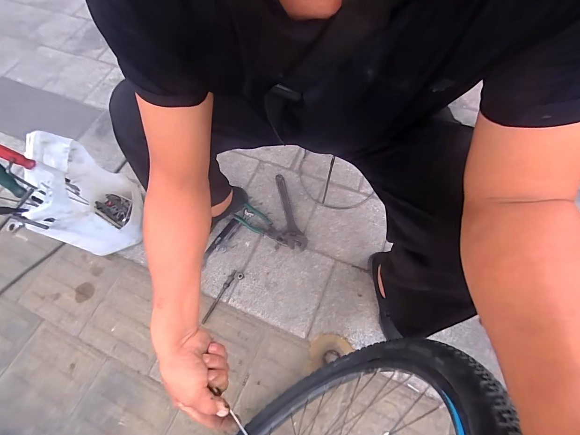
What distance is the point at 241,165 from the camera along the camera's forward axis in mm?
1006

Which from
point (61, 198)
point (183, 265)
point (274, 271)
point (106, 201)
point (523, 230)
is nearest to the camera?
point (523, 230)

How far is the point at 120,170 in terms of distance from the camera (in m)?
1.027

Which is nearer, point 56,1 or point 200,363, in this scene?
point 200,363

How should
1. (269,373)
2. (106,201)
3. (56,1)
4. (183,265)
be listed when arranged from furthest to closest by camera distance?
1. (56,1)
2. (106,201)
3. (269,373)
4. (183,265)

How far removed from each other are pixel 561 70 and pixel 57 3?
6.444 feet

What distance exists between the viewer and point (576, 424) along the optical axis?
164 millimetres

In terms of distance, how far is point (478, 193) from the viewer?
0.289m

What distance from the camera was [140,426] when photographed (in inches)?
27.21

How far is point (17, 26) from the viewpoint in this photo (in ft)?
4.585

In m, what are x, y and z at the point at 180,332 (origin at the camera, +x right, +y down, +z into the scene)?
(-0.159, 0.167, 0.398)

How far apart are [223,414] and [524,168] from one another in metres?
0.468

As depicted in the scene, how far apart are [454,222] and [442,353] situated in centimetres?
19.1

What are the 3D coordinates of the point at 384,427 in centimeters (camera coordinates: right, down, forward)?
(23.0, 51.3, 67.0)

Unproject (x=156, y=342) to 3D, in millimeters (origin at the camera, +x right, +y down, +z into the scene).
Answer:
(-185, 173, 380)

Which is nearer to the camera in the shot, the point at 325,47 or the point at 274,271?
the point at 325,47

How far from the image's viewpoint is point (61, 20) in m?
1.321

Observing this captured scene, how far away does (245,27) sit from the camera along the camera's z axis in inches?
8.75

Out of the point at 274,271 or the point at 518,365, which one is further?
the point at 274,271

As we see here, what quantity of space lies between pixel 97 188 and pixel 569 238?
3.568 feet

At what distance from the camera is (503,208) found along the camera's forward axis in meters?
0.261

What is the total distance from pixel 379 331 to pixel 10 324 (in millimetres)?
1064

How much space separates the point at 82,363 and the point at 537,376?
0.987m
